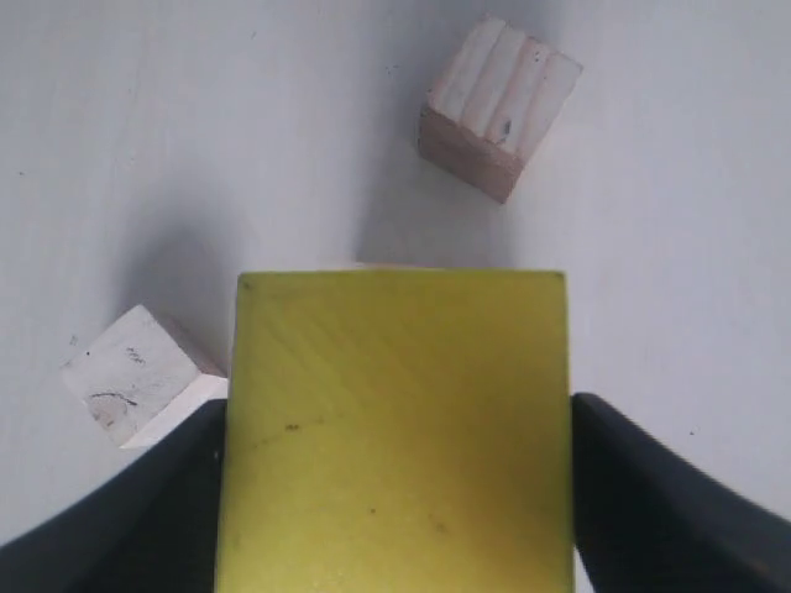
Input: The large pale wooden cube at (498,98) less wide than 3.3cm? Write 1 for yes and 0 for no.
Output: 0
